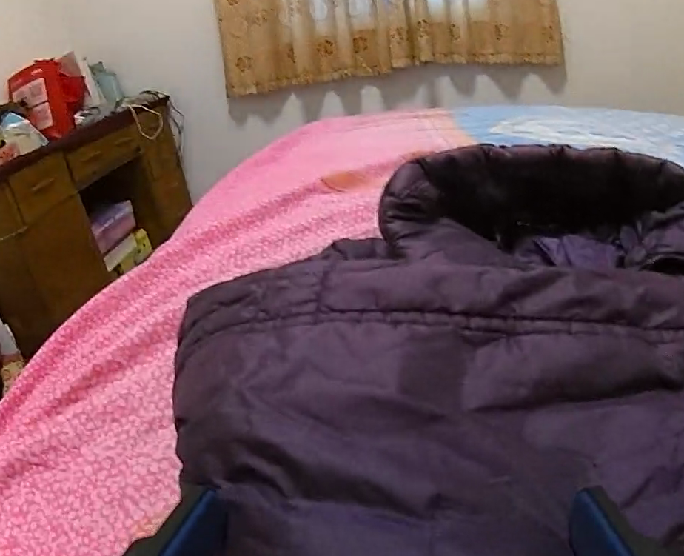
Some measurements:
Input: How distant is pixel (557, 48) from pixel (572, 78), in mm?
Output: 158 mm
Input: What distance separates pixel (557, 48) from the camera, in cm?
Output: 156.3 cm
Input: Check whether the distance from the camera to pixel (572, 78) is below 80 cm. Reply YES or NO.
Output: NO
